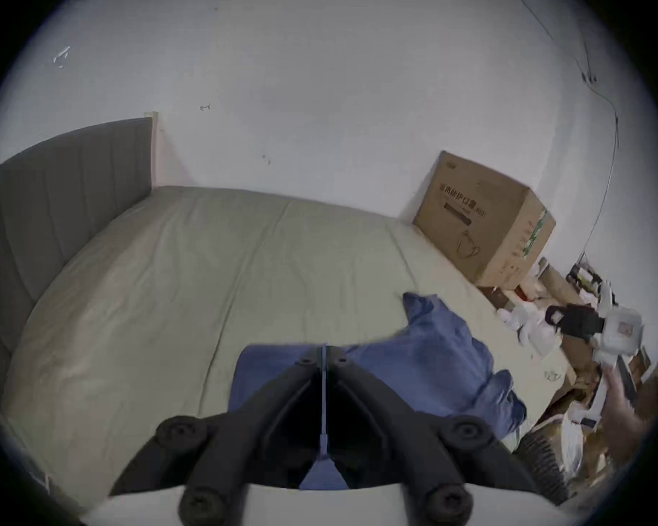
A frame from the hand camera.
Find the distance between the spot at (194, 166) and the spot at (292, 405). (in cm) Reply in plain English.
109 centimeters or so.
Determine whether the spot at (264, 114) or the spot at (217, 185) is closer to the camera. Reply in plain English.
The spot at (264, 114), I think.
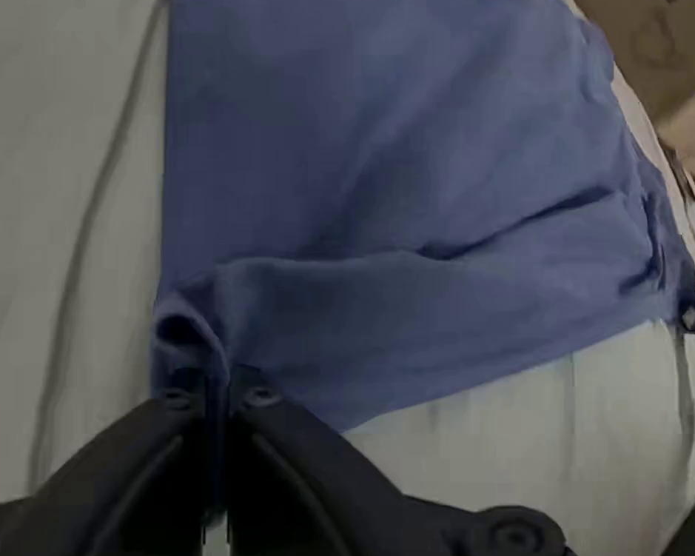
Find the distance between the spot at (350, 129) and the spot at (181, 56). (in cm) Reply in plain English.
8 centimeters or so.
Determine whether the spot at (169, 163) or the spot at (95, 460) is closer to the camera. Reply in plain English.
The spot at (95, 460), I think.
